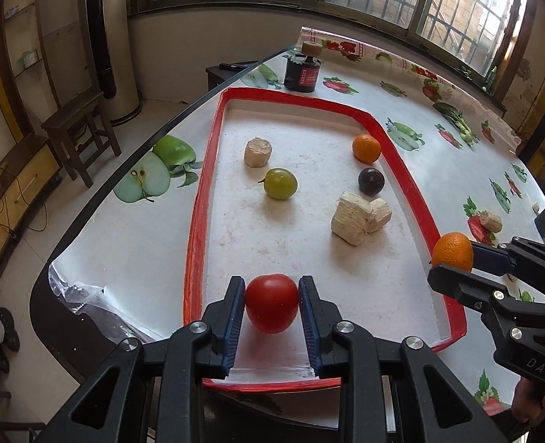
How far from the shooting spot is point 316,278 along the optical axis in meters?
0.163

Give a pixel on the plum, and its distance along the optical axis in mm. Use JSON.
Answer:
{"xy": [371, 181], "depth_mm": 212}

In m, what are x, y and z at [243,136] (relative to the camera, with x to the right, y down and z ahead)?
(-0.031, -0.092, 0.242)

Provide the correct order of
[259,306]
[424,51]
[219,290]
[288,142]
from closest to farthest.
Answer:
[259,306]
[219,290]
[288,142]
[424,51]

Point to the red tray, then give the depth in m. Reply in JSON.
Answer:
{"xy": [203, 186], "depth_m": 0.162}

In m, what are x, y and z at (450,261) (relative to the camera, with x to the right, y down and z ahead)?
(0.107, 0.024, 0.108)

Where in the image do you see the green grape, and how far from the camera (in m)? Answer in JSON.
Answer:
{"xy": [281, 183], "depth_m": 0.184}

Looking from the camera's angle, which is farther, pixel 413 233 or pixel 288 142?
pixel 288 142

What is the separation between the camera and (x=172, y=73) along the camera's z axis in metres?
1.441

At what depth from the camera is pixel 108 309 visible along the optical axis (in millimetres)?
117

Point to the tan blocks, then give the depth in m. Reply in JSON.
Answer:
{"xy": [352, 219], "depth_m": 0.164}

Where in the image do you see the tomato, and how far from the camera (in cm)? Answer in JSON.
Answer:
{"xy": [272, 303], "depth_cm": 11.4}

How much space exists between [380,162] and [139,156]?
0.912 ft

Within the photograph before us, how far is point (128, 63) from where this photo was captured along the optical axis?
1217 millimetres

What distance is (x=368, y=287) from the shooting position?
0.166m

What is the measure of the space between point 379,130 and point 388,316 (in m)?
0.234

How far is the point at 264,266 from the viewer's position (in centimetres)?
16.2

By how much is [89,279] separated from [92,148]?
171.1cm

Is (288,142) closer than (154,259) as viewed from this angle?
No

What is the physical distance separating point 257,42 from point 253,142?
1.403m

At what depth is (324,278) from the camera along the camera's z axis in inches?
6.48

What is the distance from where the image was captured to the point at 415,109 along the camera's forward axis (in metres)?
0.422
